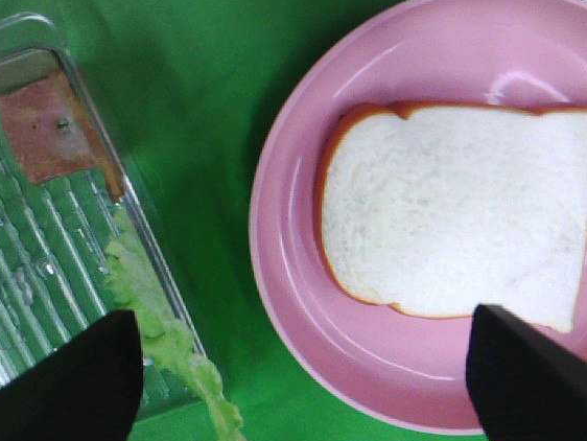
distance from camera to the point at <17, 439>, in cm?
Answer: 7.2 centimetres
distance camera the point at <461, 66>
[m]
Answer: 0.235 metres
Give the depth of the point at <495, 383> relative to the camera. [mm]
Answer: 107 millimetres
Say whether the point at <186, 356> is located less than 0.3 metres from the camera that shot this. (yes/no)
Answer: Yes
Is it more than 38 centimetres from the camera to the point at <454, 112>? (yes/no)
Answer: No
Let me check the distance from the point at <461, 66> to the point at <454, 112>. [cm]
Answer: 2.8 centimetres
